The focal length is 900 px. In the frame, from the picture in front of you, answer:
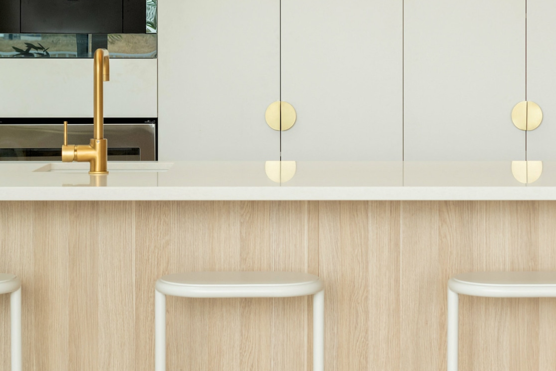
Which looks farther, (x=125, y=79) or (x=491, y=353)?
(x=125, y=79)

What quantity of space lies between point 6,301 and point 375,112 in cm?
161

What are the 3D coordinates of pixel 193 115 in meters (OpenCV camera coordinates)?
(-0.32, -0.27, 3.44)

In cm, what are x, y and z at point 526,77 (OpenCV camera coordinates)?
(94, -41, 337)

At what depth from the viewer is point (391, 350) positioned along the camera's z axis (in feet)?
7.61

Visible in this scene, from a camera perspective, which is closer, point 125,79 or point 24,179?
point 24,179

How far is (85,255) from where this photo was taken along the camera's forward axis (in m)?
2.31

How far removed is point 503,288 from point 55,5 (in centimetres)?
214

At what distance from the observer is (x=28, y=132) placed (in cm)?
345

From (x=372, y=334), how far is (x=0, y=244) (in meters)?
0.96

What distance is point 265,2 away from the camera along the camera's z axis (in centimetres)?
338

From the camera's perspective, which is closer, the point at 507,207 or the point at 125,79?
the point at 507,207

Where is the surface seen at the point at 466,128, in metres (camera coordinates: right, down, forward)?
(0.72, -0.22, 3.40)

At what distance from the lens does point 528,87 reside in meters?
3.38

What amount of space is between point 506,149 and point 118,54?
1.52 m

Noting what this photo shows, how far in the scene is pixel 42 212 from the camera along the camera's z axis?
90.6 inches

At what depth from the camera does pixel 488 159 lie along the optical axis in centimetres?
341

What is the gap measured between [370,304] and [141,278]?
576mm

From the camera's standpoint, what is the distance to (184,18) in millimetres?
3396

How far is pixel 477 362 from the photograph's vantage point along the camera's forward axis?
2310 mm

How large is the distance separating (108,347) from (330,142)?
1392mm
